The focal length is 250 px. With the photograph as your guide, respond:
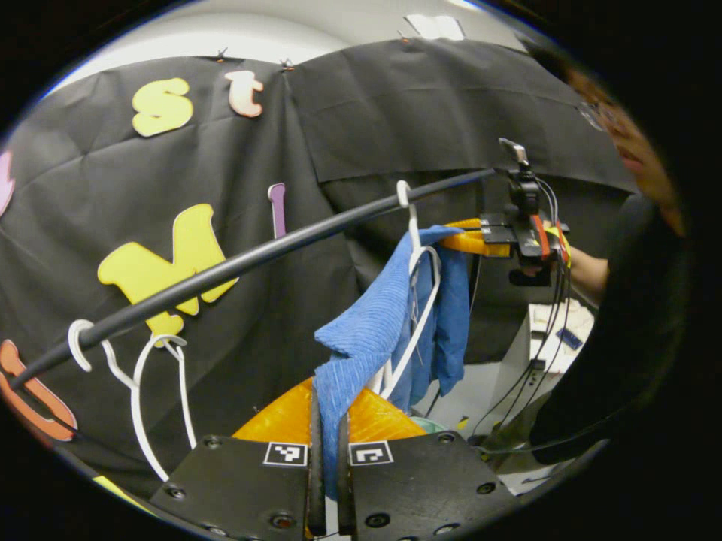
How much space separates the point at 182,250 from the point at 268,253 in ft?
1.52

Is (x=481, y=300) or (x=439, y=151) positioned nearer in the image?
(x=439, y=151)

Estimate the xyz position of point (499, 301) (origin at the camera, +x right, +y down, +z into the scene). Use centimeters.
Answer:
(72.0, 17.4, 108.3)

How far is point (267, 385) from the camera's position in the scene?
74.3 cm

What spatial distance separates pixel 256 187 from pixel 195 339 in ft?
1.79

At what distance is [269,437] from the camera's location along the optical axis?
7.0 centimetres

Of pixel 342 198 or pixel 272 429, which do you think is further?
pixel 342 198

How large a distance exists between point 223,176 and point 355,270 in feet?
2.85

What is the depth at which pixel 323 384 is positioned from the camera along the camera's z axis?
0.12m

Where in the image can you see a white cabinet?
(552, 338)

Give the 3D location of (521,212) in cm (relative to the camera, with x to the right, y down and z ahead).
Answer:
(25.4, -10.2, 30.4)

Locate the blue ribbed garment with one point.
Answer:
(368, 331)

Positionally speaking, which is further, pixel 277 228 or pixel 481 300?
pixel 481 300

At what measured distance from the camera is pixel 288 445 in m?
0.06

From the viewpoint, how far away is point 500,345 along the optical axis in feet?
4.07

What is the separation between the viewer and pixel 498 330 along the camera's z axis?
1.18m

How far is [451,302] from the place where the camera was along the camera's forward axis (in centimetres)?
40.3

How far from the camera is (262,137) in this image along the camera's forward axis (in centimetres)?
65.4

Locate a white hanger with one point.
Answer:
[435,278]

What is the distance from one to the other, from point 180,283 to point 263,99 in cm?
86.3

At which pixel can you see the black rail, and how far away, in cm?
(270,252), 17.0 cm
